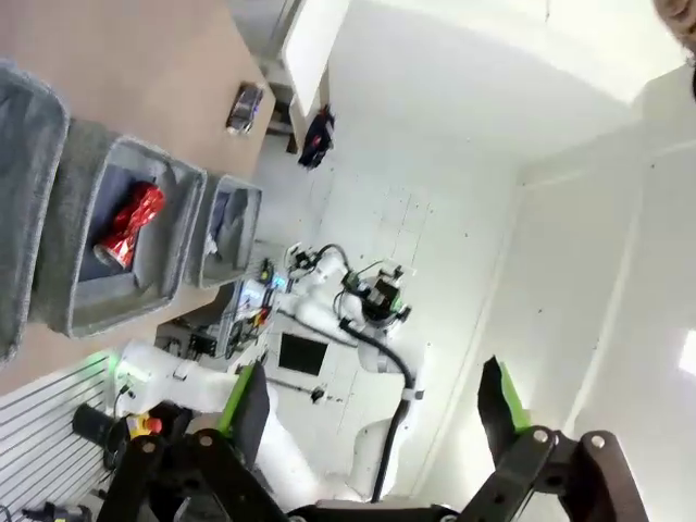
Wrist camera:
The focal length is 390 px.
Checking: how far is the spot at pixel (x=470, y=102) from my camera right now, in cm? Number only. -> 278.0
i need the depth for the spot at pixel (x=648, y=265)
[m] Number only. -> 1.723
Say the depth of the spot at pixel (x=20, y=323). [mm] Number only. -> 236
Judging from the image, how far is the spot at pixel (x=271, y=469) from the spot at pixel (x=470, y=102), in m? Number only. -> 2.841
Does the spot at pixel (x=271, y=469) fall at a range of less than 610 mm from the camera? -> No.
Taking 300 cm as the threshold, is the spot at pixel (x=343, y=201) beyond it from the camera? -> Yes.
